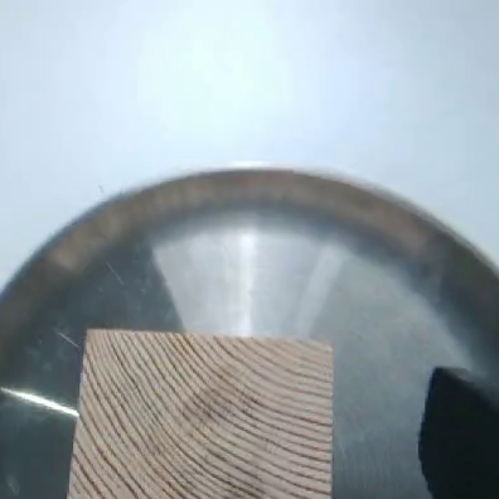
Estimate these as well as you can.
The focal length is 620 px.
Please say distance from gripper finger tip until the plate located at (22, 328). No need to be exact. About 0.18 m
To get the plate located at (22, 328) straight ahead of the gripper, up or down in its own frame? Down
